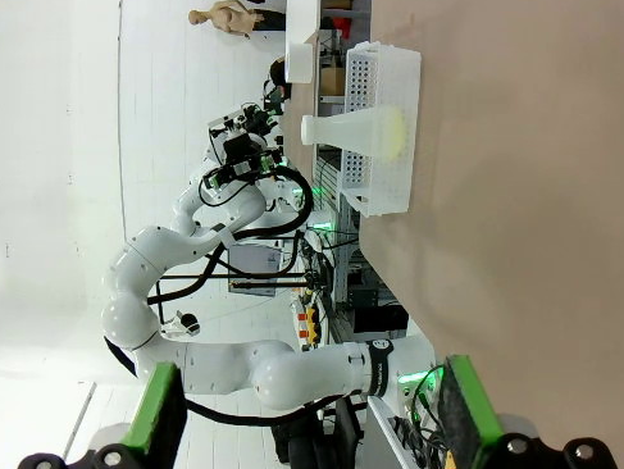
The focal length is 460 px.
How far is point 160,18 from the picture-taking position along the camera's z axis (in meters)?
3.841

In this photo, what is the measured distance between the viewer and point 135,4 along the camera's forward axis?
12.223ft

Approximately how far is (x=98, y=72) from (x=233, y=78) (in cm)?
130.6

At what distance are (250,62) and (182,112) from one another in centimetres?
80.7

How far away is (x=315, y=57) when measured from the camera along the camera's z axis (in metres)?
1.641

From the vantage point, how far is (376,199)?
747mm

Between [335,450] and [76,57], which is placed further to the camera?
[76,57]

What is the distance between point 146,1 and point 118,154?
1.484 meters

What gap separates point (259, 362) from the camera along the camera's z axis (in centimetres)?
89.4

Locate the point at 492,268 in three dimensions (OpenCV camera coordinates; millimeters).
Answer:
(211, 39, 514)

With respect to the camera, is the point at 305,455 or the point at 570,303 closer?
the point at 570,303

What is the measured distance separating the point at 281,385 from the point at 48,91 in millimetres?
4107

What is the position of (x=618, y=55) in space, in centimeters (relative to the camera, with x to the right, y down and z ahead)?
(24.8, -14.5, 29.9)

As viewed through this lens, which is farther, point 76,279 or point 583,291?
point 76,279

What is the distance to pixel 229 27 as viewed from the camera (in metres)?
3.995

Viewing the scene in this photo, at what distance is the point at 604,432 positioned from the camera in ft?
1.016

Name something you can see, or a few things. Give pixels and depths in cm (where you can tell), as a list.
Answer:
- basket (385, 192): 74.0 cm
- flask (350, 130)

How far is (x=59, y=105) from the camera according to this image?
382.5cm
